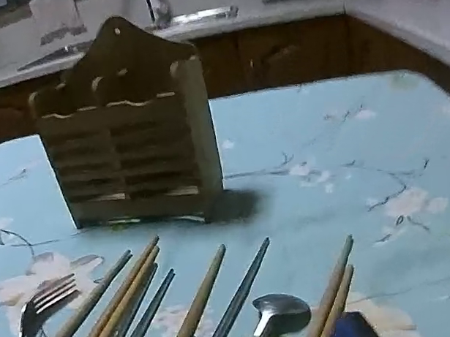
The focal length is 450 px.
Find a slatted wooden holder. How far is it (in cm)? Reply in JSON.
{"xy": [134, 148], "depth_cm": 38.8}
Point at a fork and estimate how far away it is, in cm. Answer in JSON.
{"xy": [31, 330], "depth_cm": 31.4}
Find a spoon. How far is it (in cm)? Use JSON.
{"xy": [265, 323], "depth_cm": 25.5}
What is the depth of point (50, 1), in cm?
191.1
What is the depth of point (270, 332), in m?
0.26
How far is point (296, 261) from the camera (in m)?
0.31
